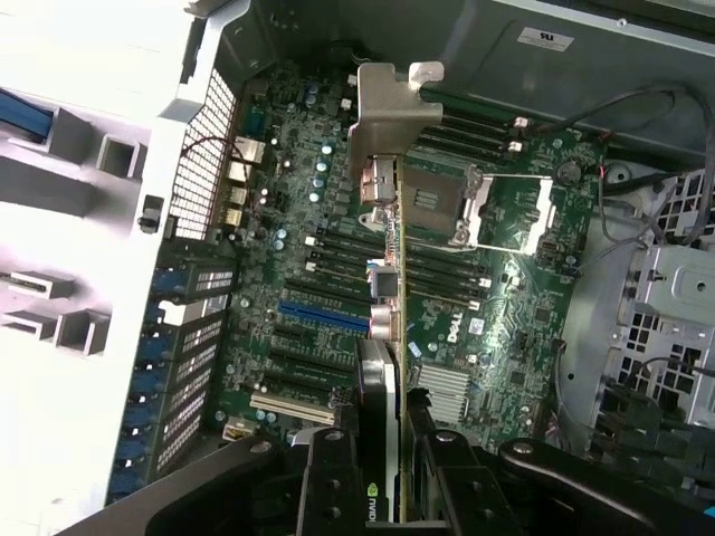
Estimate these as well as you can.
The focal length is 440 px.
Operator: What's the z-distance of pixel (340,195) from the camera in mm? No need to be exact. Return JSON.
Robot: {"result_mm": 371}
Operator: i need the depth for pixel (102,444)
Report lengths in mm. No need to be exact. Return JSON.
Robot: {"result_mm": 227}
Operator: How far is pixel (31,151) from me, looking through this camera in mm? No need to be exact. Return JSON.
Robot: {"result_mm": 383}
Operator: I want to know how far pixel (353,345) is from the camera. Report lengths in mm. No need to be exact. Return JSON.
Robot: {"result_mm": 376}
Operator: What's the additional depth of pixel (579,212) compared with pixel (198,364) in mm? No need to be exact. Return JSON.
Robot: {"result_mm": 53}
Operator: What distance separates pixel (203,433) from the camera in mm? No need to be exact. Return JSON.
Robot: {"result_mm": 371}
